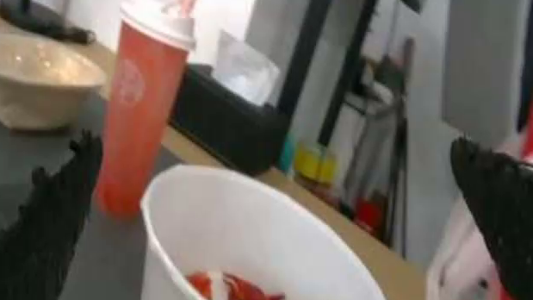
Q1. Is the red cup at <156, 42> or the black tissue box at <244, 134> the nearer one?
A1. The red cup is closest.

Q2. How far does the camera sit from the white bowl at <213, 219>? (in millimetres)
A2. Maybe 471 mm.

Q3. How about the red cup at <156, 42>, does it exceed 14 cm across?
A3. nope

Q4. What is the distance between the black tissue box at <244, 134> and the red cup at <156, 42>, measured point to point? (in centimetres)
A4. I get 33.9 cm.

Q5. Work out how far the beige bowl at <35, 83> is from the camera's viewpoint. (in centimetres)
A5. That's 51.8 cm.

